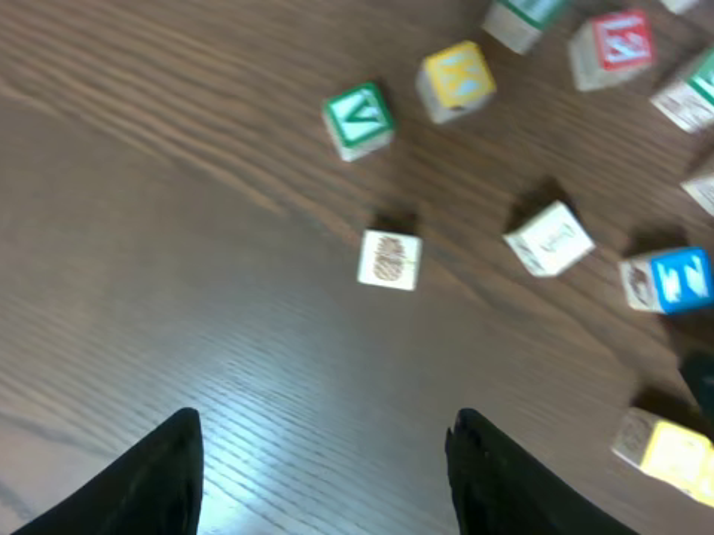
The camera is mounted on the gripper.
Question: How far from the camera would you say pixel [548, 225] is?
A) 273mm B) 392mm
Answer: A)

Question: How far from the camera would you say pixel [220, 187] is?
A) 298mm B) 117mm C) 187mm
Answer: A)

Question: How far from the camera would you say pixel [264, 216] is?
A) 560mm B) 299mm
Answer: B)

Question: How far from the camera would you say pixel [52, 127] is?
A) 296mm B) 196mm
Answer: A)

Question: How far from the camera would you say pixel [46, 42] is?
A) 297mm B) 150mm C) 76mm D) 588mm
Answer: A)

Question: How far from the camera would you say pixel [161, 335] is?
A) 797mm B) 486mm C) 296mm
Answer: C)

